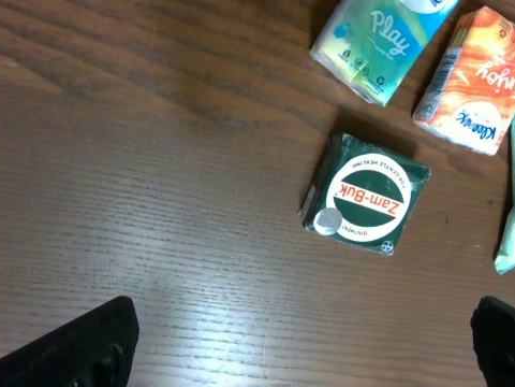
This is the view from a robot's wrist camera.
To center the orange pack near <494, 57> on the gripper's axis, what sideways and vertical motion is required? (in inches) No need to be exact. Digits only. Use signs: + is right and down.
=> (4, -2)
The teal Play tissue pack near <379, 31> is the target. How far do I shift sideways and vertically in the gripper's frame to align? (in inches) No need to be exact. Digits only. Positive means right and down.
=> (2, -3)
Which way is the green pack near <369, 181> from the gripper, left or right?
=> right
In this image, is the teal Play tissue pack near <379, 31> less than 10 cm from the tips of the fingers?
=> nope
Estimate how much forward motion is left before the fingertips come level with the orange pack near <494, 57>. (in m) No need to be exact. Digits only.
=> 0.15
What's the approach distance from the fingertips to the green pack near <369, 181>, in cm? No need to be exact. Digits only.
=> 12
